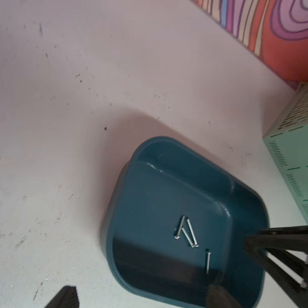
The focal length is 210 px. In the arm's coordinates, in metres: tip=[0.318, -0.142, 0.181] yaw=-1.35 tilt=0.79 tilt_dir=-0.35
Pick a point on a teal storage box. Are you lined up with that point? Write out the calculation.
Teal storage box: pixel (159, 191)
Where the gripper would land, going straight down: (71, 252)
Gap right in the image: about 0.120 m
Gap up in the image: about 0.073 m
Image right, in the arm's axes = (cos(yaw), sin(yaw)) = (cos(-1.35), sin(-1.35)) = (0.219, -0.976)
Image up, in the arm's axes = (-sin(yaw), cos(yaw)) = (0.976, 0.219)
Move = gap right * image right + gap up * image up = 0.120 * (0.219, -0.976) + 0.073 * (0.976, 0.219) = (0.098, -0.101) m
Target = tip + move = (0.318, -0.142) + (0.098, -0.101) = (0.416, -0.243) m
Distance to move = sqrt(0.098^2 + (-0.101)^2) = 0.141 m
Lined up (within 0.02 m)? 0.141 >= 0.02, so no
